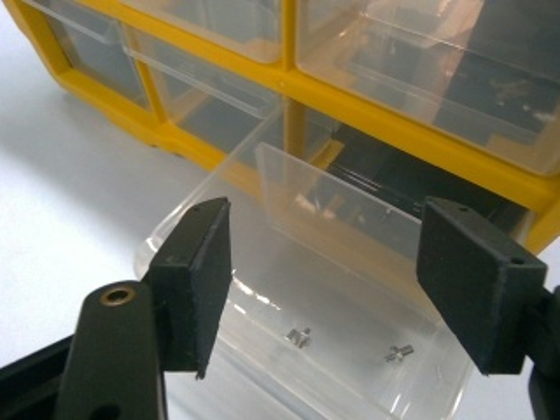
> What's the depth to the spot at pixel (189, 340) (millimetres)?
roughly 74 mm
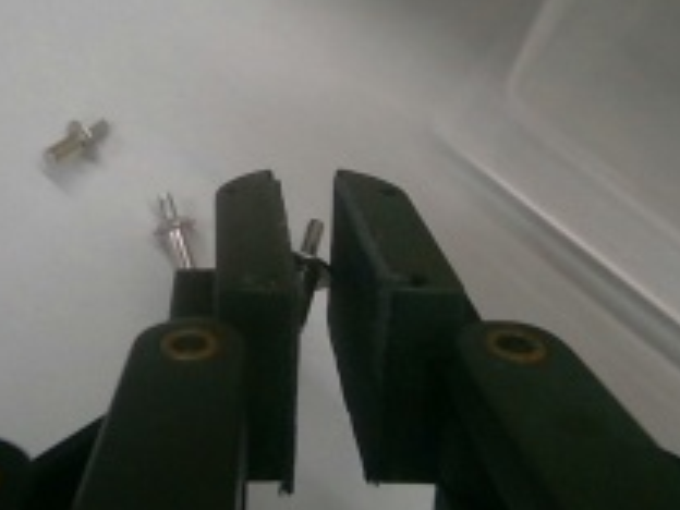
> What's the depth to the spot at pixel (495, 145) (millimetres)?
roughly 159 mm
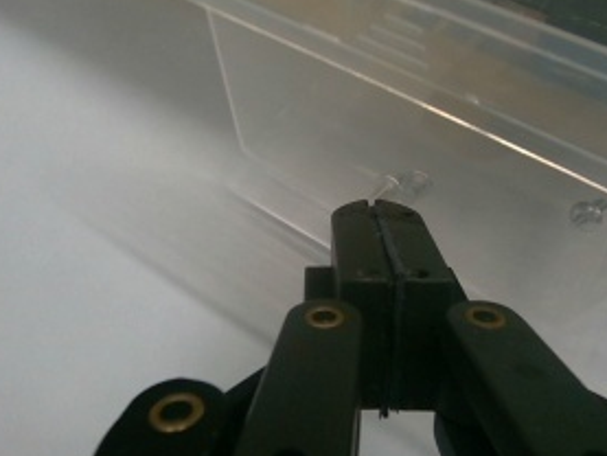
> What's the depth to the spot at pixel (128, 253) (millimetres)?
roughly 169 mm
